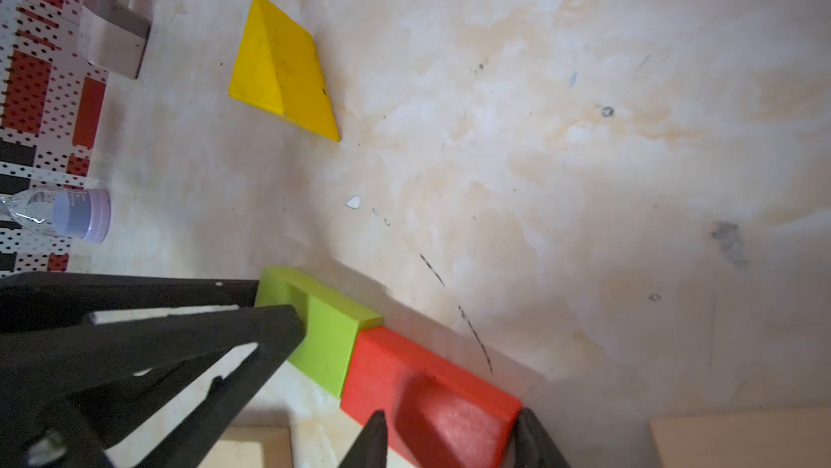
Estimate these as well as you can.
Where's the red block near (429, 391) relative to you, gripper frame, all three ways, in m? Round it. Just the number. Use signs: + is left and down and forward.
(0.00, -0.01, 0.01)
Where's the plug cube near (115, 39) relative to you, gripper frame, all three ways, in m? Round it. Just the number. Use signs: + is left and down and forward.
(0.24, -0.12, 0.20)
